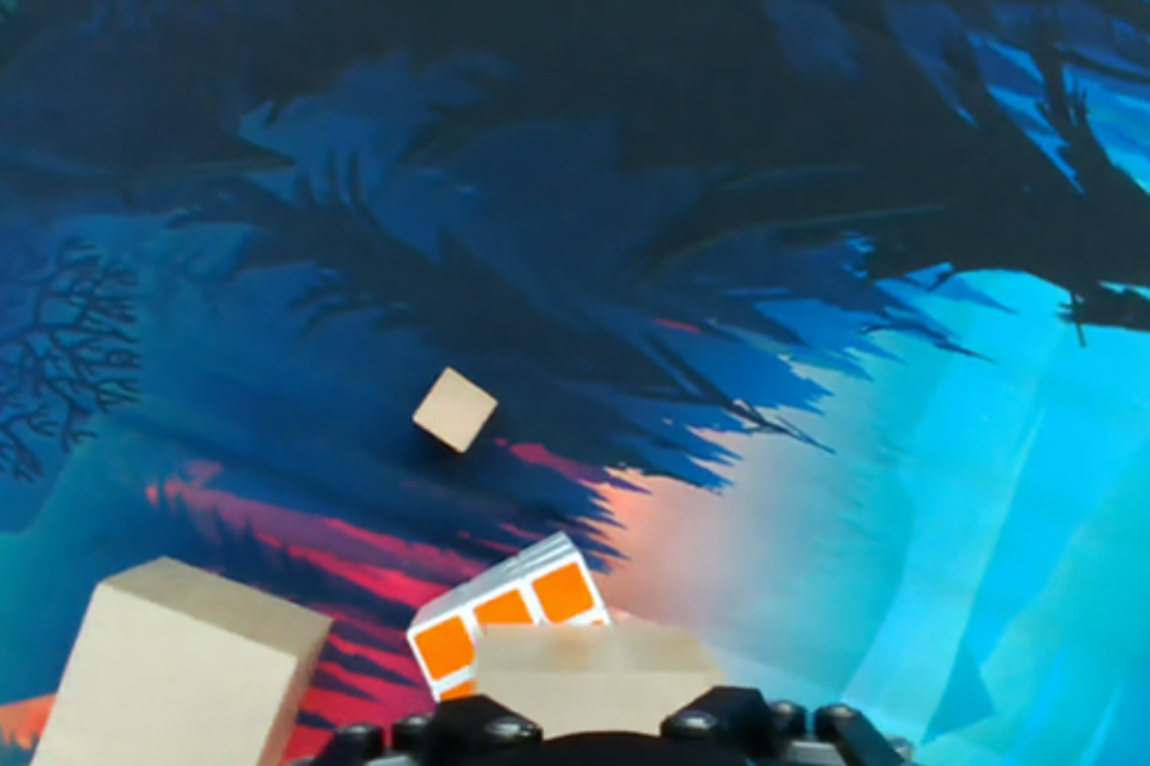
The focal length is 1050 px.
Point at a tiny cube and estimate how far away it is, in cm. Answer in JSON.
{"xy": [535, 589], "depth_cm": 30.8}
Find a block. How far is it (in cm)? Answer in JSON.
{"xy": [455, 408], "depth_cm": 34.1}
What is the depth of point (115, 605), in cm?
29.4
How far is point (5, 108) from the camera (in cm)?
34.6
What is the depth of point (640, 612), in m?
0.367
